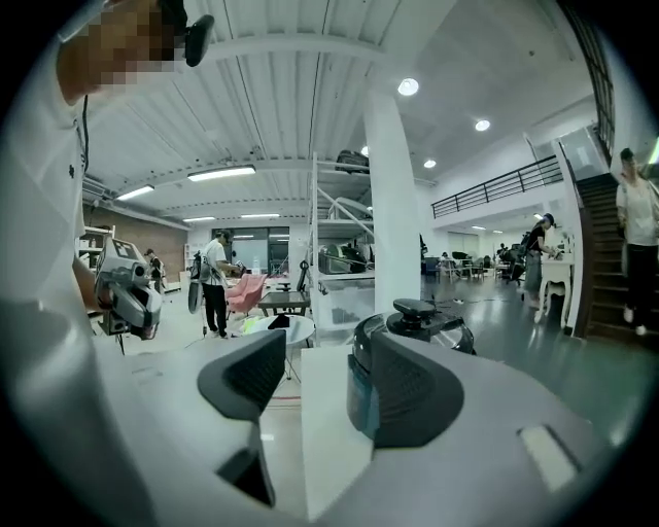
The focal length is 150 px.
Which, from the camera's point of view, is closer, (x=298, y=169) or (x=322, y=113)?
(x=322, y=113)

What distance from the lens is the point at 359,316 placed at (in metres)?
1.278

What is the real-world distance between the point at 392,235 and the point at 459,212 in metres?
6.756

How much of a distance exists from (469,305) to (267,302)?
341.2 centimetres

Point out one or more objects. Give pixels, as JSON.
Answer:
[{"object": "cooker", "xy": [427, 322]}]

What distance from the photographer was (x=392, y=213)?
3.163ft

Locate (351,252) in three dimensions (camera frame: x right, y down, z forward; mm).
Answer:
(175, -50, 1275)

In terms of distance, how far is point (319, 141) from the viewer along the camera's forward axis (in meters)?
2.012

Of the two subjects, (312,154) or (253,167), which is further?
(312,154)

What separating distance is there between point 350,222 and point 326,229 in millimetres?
308

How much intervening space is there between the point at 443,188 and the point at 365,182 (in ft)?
22.911

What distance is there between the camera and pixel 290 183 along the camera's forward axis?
3371 mm

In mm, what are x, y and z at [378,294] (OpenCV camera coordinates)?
(346, 262, 1081)

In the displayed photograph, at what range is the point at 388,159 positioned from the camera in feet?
3.196

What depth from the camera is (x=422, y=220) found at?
631.1cm

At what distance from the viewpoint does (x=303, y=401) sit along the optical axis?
33.6 cm

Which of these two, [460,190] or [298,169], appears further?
[460,190]

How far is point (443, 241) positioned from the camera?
20.730ft
